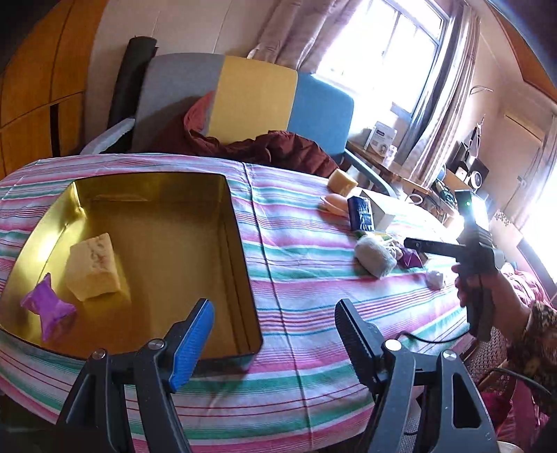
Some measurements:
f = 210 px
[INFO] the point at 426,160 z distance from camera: 56 inches
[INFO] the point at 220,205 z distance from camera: 13 inches
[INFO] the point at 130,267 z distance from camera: 8 inches
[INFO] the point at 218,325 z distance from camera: 8 inches
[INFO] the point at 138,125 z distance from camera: 30 inches
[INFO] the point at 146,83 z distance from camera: 26 inches
